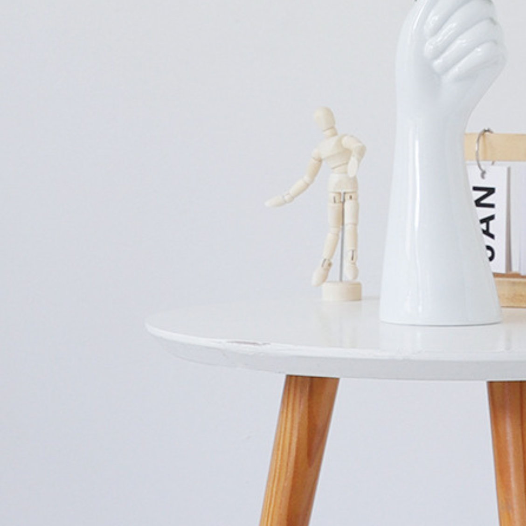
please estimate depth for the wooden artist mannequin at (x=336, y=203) ~139.9 cm
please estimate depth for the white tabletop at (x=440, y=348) ~113.4 cm
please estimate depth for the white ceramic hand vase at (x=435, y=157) ~126.6 cm
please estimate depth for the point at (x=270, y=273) ~161.2 cm
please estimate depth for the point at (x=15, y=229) ~161.0 cm
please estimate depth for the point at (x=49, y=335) ~160.5 cm
